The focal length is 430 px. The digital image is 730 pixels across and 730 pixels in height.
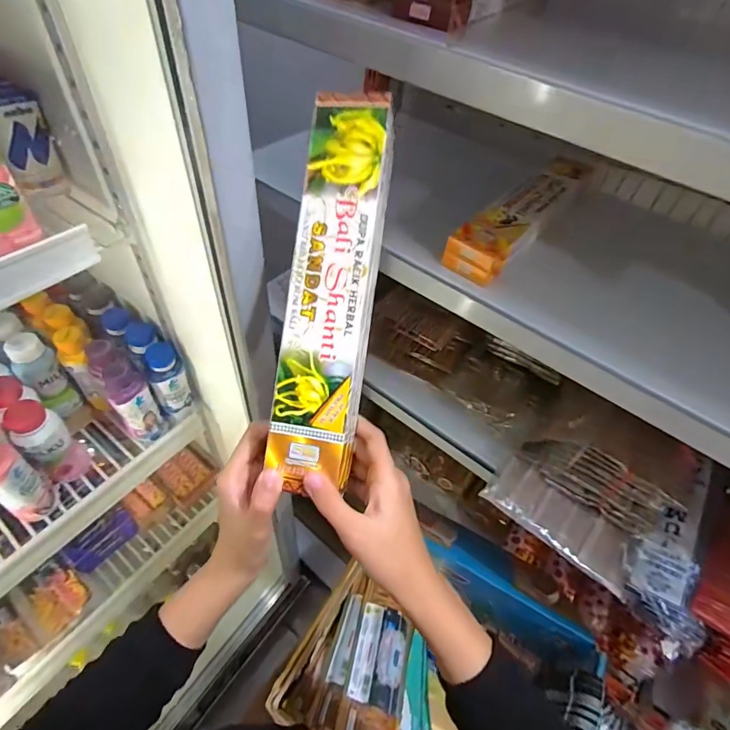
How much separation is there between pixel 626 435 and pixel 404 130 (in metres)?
0.637

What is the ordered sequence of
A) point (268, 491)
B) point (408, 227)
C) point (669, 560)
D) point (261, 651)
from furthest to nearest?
1. point (261, 651)
2. point (408, 227)
3. point (669, 560)
4. point (268, 491)

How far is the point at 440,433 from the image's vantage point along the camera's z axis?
2.143 ft

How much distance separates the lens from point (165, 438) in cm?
62.2

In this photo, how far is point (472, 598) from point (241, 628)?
0.647 metres

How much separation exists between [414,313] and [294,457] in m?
0.407

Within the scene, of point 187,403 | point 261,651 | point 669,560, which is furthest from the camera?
point 261,651

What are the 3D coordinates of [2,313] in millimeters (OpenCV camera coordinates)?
(-506, -72, 589)

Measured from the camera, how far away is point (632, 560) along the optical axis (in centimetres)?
51.0

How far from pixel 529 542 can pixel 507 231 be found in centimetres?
58.2

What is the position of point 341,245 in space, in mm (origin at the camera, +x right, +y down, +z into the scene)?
(-17, -87, 311)

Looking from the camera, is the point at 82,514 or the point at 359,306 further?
the point at 82,514

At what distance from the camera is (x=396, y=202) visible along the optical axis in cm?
87.8

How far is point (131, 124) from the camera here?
37.7 centimetres

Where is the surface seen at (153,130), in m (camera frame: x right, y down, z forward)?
(-0.196, -0.218, 0.394)

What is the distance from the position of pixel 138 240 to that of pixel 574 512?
2.001 ft

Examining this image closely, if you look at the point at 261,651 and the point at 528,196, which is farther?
the point at 261,651

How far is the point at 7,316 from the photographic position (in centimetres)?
59.1

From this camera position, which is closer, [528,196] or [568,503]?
[528,196]

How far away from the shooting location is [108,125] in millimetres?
366

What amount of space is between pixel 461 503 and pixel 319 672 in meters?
0.381

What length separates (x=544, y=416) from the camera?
0.610m

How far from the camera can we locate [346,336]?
309 mm
